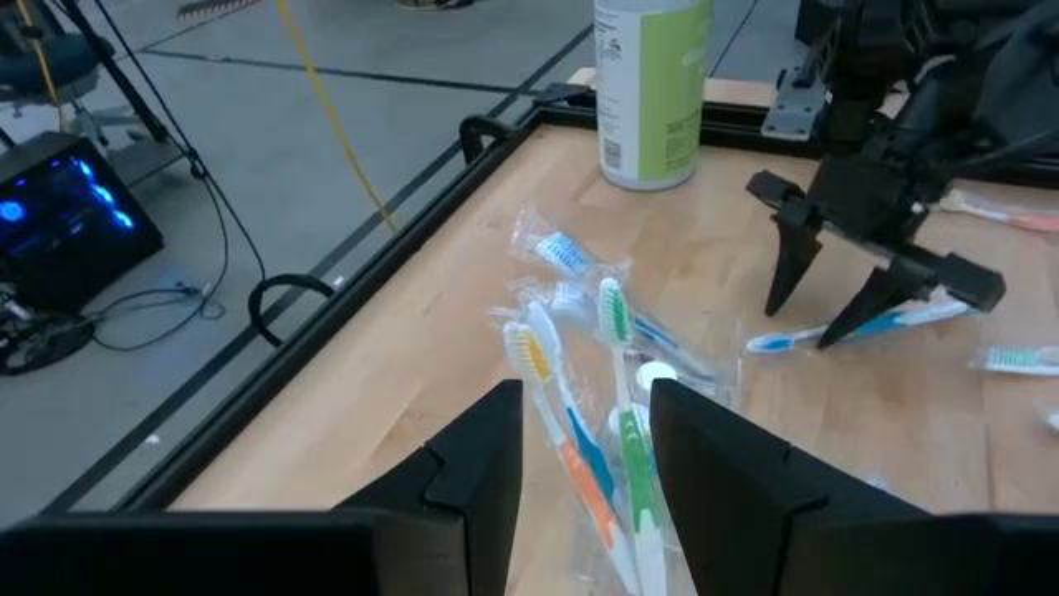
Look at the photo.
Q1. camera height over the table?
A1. It's 34.0 centimetres up.

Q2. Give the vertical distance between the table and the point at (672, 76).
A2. It's 12.2 centimetres up.

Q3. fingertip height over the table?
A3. I'd estimate 24.8 centimetres.

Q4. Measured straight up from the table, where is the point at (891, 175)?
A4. Its height is 13.4 centimetres.

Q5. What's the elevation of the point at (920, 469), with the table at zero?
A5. It's 0.0 centimetres up.

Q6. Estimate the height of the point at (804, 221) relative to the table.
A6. Its height is 7.9 centimetres.

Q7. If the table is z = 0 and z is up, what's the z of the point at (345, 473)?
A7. It's 0.0 centimetres up.

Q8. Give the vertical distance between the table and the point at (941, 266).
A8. It's 8.5 centimetres up.

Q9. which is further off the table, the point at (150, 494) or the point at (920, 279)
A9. It's the point at (920, 279).

